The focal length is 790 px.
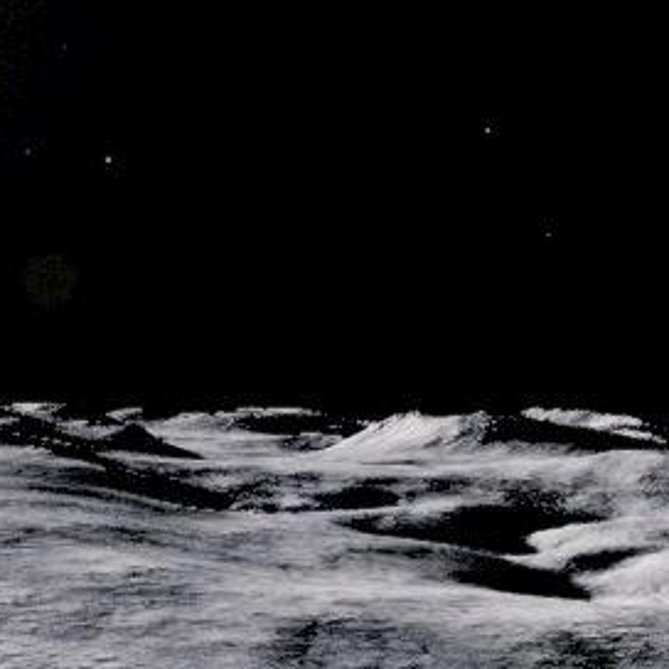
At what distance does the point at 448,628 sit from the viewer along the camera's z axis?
2362 inches

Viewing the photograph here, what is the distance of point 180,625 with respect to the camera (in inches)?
2076

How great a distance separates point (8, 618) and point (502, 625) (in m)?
36.8

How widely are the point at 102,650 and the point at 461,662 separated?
2301cm

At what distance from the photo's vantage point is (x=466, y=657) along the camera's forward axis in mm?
53380

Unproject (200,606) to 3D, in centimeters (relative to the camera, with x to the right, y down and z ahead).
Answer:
(-1056, 2130, 5825)

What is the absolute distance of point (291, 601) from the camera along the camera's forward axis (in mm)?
63812

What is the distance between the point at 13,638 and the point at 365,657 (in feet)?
74.4

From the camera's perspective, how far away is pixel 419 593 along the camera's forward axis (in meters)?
81.7

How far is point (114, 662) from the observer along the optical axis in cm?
4393

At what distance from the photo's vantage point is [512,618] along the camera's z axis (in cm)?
6553

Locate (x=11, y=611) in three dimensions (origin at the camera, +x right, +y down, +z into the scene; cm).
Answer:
(-2355, 2058, 5245)

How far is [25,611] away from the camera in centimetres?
5271

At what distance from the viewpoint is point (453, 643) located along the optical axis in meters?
56.3

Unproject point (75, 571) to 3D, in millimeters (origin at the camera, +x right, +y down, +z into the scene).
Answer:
(-23332, 21763, 65813)
